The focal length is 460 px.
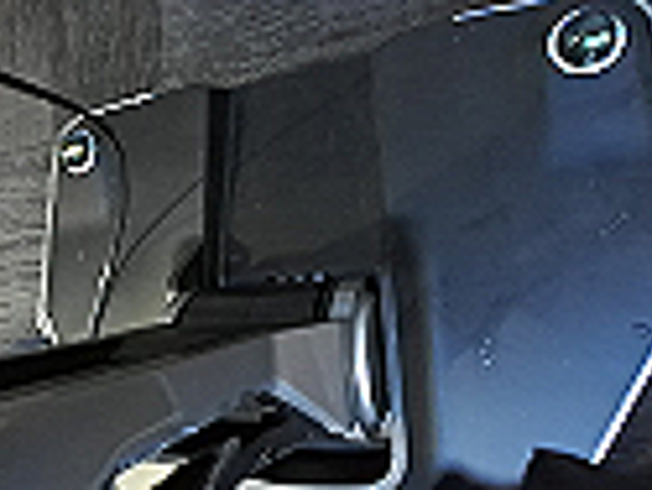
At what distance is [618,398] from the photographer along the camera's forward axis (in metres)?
0.34

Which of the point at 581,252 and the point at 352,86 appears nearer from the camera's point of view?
the point at 581,252

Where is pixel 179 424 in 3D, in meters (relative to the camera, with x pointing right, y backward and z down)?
(-0.055, -0.169, 0.068)

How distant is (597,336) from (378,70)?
1.001 ft

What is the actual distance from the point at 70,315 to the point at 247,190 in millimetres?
258

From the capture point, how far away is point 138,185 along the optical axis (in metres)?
0.52

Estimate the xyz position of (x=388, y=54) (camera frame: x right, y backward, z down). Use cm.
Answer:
(6.1, -45.3, -18.8)

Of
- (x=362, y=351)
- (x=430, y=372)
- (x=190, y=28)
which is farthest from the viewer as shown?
(x=190, y=28)

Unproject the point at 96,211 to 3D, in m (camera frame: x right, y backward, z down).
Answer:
(-0.277, -0.536, -0.041)

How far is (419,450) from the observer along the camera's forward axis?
1.227 ft

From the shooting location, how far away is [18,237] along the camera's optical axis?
37.11 inches

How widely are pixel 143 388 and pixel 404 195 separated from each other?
0.31 m

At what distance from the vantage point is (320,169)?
489 millimetres

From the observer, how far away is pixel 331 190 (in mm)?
479

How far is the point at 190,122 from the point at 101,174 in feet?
0.43

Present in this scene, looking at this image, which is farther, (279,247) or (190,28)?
(190,28)

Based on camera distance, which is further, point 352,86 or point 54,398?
point 352,86

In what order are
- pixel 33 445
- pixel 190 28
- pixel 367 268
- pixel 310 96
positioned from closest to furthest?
pixel 33 445 < pixel 367 268 < pixel 310 96 < pixel 190 28

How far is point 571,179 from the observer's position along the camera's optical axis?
37.9 centimetres

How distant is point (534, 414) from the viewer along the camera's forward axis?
14.01 inches

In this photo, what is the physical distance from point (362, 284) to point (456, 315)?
0.09 m

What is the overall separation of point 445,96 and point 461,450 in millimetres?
308

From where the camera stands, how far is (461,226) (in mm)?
400
